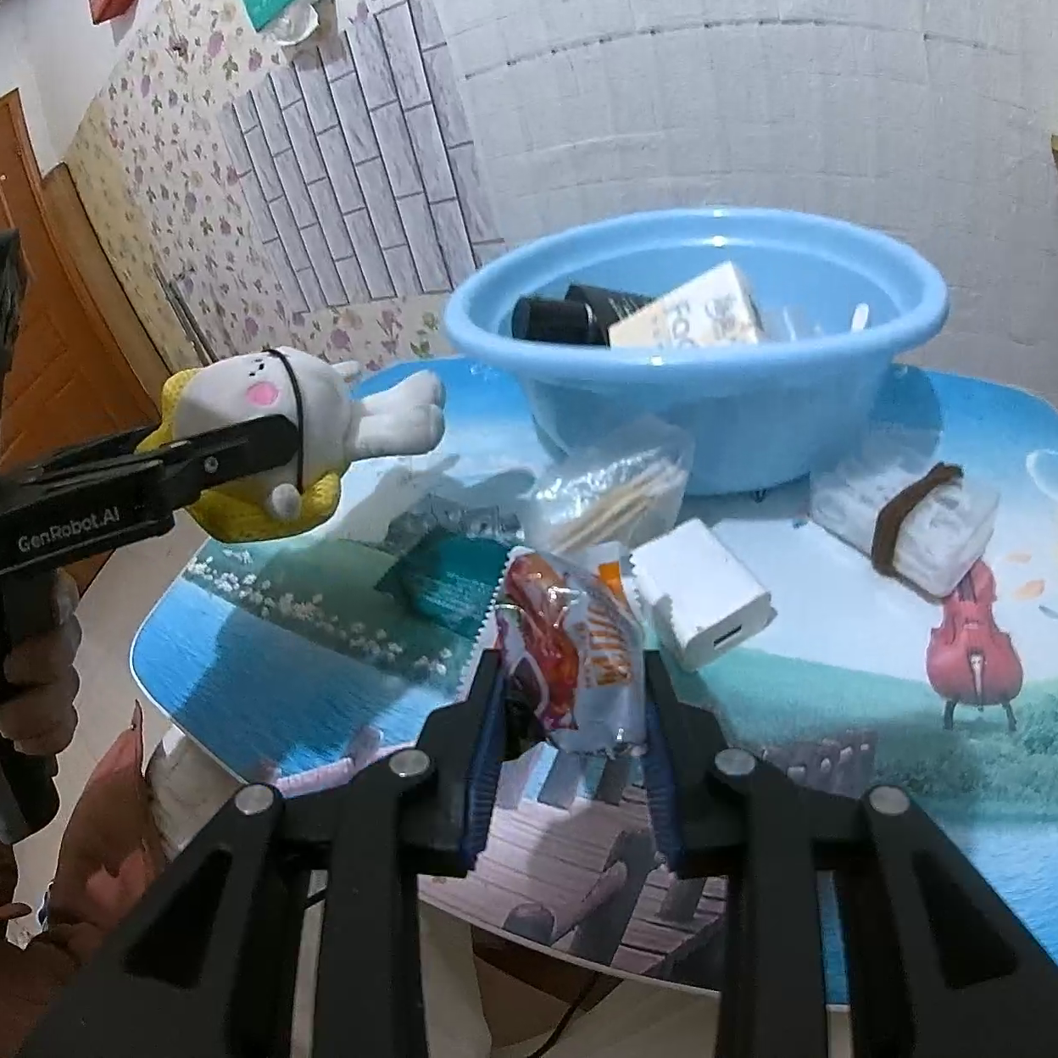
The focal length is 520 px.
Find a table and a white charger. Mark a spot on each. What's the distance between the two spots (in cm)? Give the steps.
Table: at (960, 804), depth: about 11.7 cm
White charger: at (702, 597), depth: about 17.4 cm
Gap across the image: about 10.7 cm
Depth gap = 17.4 - 11.7 = 5.7 cm
Distance = sqrt(gap across the image^2 + depth gap^2) = sqrt(10.7^2 + 5.7^2) = 12.1 cm
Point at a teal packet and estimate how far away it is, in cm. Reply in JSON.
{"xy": [443, 580], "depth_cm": 23.6}
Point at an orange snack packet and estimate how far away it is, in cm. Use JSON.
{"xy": [575, 648], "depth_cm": 10.6}
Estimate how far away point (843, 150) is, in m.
0.493
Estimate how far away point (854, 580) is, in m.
0.193
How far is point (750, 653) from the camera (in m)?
0.181
